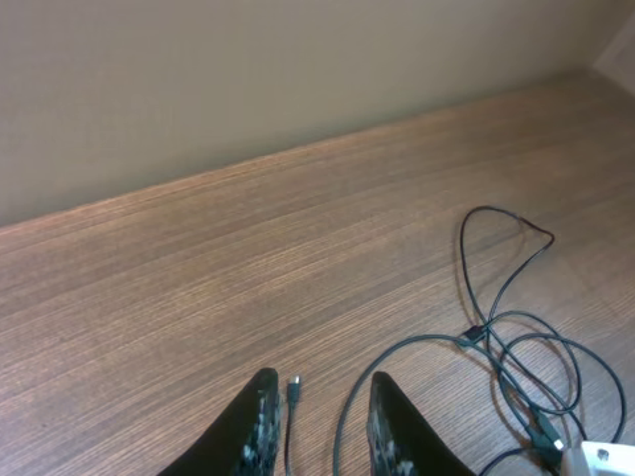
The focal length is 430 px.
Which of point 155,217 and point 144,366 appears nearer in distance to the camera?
point 144,366

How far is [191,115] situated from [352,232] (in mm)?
216

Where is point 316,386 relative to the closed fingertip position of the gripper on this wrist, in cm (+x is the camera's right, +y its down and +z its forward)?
(-0.2, 9.7, 28.2)

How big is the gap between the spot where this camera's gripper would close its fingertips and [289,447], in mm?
285

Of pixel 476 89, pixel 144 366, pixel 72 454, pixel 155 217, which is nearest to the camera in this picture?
pixel 72 454

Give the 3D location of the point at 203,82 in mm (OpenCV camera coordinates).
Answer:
(-116, -157, 437)

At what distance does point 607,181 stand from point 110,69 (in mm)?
670

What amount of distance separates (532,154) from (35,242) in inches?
25.63

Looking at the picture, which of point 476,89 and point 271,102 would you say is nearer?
point 271,102

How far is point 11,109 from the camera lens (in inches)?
14.23

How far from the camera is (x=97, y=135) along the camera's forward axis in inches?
16.54

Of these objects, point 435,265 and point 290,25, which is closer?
point 290,25

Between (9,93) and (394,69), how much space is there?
42.6cm

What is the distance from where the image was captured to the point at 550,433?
1.250 feet

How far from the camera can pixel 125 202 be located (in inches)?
18.25

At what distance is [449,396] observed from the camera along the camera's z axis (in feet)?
1.28

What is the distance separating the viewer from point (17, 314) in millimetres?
376

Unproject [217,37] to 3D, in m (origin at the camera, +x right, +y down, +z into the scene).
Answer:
(-0.094, -0.190, 0.408)

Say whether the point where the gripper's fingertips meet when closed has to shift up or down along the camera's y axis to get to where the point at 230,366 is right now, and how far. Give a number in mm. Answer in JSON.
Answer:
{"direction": "down", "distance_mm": 79}

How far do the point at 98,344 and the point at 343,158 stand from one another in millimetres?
353

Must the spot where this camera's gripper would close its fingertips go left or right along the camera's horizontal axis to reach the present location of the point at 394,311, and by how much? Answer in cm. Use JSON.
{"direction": "right", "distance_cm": 7.8}

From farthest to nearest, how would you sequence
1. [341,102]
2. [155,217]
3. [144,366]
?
[341,102]
[155,217]
[144,366]

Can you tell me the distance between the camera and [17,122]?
1.221 ft

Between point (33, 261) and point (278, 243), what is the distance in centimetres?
23.3

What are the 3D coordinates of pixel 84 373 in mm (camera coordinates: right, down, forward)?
(-192, 111, 355)

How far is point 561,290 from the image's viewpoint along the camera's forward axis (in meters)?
0.49

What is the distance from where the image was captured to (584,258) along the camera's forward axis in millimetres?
523
